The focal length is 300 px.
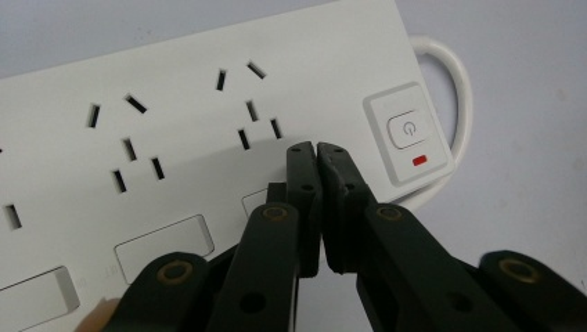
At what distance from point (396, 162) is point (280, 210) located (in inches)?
2.64

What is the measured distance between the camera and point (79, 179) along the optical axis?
96mm

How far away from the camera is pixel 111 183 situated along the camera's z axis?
9.8 cm

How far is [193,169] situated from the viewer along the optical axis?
103 mm

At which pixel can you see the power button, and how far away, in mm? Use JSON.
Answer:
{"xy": [404, 129], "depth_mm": 121}

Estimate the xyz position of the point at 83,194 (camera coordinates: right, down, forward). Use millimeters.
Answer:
(-67, 9, 96)

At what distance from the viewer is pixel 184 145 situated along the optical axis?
103mm

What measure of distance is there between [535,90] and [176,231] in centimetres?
20.7

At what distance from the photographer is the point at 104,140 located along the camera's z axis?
0.322 ft

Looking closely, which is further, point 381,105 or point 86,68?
point 381,105

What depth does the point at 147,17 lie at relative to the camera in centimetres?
12.8

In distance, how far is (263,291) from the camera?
52mm

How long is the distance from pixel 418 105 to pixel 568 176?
0.126 meters

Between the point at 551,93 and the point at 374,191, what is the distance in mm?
146

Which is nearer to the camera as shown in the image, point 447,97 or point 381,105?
point 381,105

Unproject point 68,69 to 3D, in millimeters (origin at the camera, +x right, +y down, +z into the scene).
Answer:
(-74, -32, 97)

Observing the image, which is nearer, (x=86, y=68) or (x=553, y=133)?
(x=86, y=68)

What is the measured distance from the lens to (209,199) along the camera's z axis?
0.103 m
